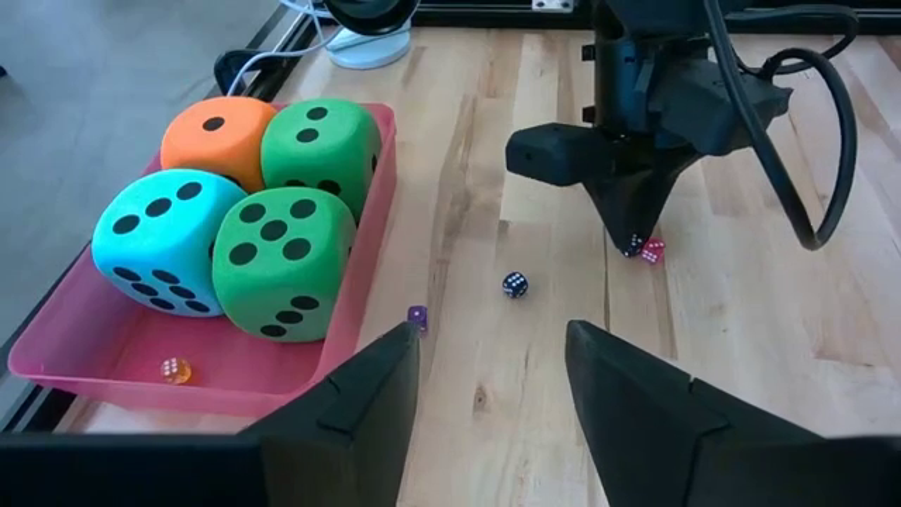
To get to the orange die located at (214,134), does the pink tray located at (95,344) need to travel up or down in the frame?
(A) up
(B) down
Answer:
(A)
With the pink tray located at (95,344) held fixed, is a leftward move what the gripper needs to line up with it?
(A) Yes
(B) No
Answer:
(A)
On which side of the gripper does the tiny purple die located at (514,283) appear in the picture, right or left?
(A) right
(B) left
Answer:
(A)
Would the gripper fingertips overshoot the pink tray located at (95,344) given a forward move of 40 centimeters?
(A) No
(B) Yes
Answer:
(B)
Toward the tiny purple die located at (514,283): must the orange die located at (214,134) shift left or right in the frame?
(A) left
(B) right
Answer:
(B)
